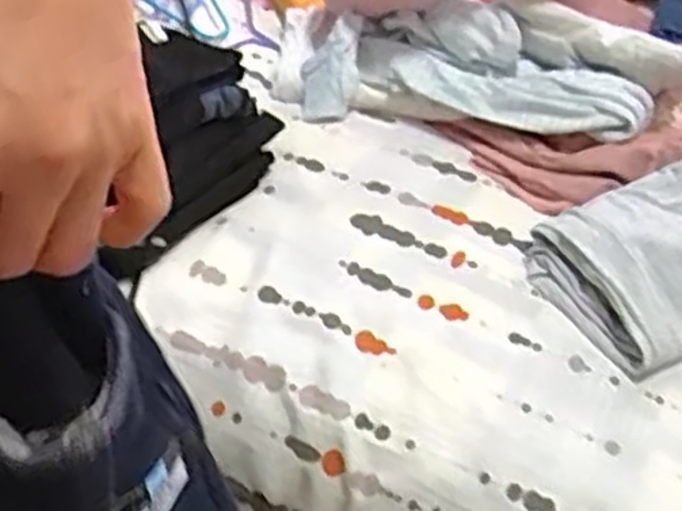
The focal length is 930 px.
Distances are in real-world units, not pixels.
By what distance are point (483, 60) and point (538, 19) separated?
0.067 metres

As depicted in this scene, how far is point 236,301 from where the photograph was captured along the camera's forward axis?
0.755 meters

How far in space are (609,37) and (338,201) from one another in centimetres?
32.3

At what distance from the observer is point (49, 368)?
12.37 inches

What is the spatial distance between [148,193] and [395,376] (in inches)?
18.04

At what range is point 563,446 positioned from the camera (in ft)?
2.308

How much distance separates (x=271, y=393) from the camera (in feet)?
2.343

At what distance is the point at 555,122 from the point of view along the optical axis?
0.901 m

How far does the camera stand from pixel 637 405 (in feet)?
2.417

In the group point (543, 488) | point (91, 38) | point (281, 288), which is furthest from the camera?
point (281, 288)

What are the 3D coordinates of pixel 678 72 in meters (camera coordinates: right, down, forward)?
(0.325, -0.178, 0.907)

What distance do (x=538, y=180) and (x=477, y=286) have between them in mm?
158

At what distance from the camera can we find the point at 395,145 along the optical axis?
3.072ft

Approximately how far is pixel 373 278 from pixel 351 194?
101 mm

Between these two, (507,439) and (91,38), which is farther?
(507,439)

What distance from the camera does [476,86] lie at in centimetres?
92.5

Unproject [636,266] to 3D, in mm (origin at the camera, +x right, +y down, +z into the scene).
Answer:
(243, 8, 781)

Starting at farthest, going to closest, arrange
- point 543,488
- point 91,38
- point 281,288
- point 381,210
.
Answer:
point 381,210 → point 281,288 → point 543,488 → point 91,38

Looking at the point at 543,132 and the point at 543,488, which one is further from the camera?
the point at 543,132

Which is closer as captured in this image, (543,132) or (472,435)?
(472,435)

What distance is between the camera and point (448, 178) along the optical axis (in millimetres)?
906

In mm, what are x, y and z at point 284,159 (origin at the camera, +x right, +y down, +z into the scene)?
(-55, -92, 875)

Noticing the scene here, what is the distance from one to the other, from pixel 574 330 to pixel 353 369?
191 millimetres
